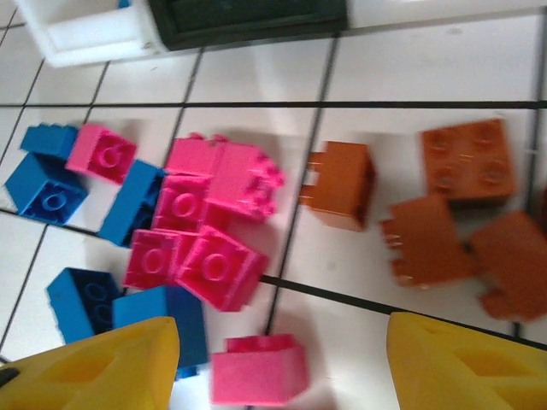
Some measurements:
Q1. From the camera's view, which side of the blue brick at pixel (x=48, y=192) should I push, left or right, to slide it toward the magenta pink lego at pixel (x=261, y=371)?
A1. left

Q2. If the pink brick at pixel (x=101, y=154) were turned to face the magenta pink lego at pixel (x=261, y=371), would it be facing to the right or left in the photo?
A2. right

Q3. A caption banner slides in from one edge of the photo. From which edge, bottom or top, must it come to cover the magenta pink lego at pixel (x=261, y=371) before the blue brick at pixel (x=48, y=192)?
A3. bottom

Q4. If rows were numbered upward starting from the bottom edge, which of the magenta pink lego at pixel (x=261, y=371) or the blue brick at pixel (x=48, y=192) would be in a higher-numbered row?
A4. the blue brick

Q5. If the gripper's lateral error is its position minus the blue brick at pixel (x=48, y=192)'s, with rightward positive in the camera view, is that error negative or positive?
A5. positive

